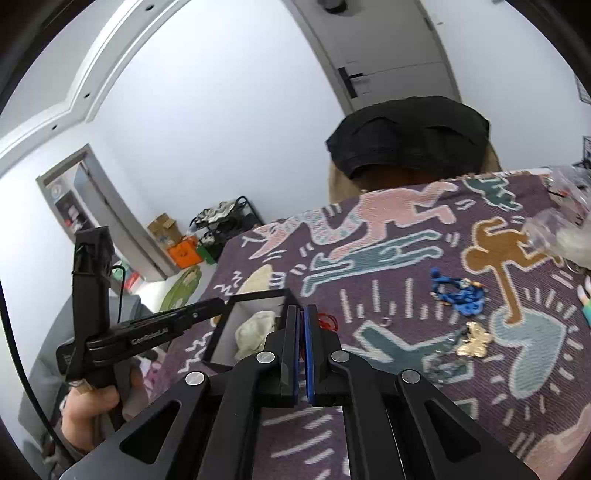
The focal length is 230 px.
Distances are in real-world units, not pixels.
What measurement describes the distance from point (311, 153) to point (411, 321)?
5.211ft

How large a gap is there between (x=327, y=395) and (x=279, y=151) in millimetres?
1768

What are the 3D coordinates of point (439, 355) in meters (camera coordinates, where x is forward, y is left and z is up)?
(0.190, -0.148, -0.106)

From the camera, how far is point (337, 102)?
4.231 feet

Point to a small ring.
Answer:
(386,322)

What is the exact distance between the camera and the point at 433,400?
0.051 meters

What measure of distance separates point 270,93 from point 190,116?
0.718 metres

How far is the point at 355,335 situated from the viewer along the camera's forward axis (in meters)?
0.259

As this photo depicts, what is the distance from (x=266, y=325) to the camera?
303mm

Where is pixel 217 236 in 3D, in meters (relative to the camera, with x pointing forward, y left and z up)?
(2.011, 0.752, 0.168)

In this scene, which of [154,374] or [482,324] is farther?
[154,374]

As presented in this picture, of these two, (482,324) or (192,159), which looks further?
(192,159)

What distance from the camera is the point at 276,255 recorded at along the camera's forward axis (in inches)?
18.49

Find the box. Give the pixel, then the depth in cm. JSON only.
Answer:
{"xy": [216, 345], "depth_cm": 27.9}

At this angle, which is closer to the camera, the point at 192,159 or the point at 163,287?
the point at 192,159

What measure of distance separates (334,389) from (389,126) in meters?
0.637

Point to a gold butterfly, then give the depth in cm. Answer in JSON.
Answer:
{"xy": [474, 343], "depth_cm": 16.7}

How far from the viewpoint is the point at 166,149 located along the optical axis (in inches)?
67.00

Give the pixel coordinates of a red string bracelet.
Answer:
[327,319]

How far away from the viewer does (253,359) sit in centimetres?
7.7

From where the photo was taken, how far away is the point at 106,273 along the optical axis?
158 mm
